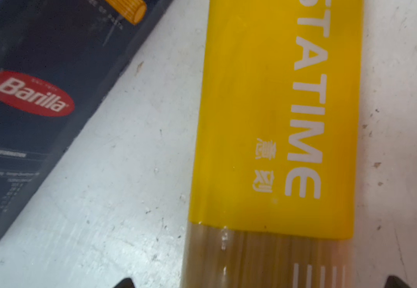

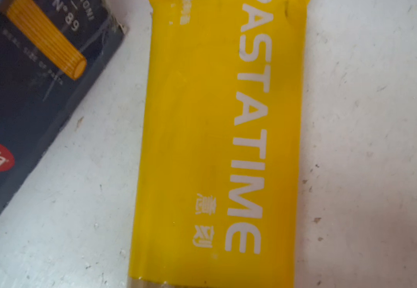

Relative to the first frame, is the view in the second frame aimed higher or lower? higher
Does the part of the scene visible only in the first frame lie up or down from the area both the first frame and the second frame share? down
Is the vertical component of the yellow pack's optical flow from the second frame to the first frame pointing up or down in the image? up
